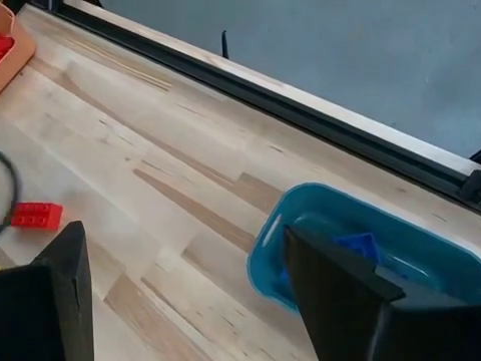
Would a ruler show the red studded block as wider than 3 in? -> no
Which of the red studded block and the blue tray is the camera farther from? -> the red studded block
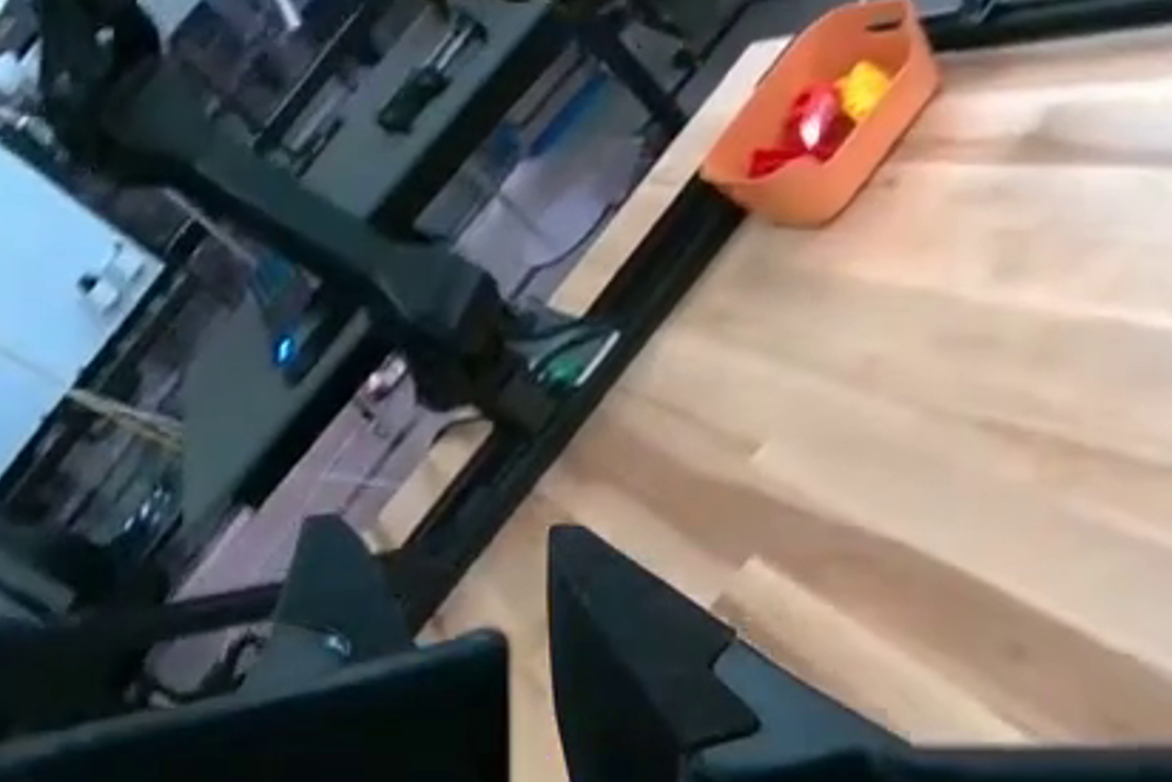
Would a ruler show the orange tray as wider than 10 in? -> no
